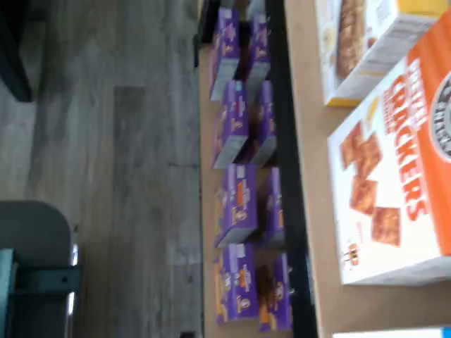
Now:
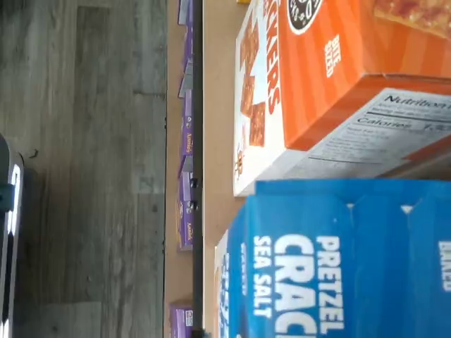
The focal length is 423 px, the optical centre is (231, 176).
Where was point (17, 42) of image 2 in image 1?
[59, 120]
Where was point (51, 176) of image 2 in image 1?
[90, 249]
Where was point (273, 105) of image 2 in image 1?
[415, 214]
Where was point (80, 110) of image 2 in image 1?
[118, 183]
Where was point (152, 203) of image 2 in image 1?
[188, 274]
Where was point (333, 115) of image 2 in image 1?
out of view
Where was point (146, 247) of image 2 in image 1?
[183, 319]
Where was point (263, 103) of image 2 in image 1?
[397, 209]
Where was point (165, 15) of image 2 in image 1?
[195, 93]
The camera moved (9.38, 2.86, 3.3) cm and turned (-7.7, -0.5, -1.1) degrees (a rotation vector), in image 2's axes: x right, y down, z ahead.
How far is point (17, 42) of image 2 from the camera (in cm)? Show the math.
In image 1: (59, 120)
Lens distortion: small
Without the rotation = (59, 120) rotated by (7.7, 0.5, 1.1) degrees = (60, 58)
Shift in x = 60 - 17 = 43 px
Pixels from centre = 60 - 231 = -171 px
Depth = (focal length * move right - pixels from centre * move ahead) / shift = (423 * 9.38 - (-171) * 3.3) / 43 = (3967.74 - (-564.3)) / 43 = 4532.04 / 43 = 105.4 cm
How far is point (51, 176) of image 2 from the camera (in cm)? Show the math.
In image 1: (90, 249)
Lens distortion: small
Without the rotation = (90, 249) rotated by (7.7, 0.5, 1.1) degrees = (95, 189)
Shift in x = 95 - 51 = 44 px
Pixels from centre = 95 - 231 = -136 px
Depth = (focal length * move right - pixels from centre * move ahead) / shift = (423 * 9.38 - (-136) * 3.3) / 44 = (3967.74 - (-448.8)) / 44 = 4416.54 / 44 = 100.4 cm
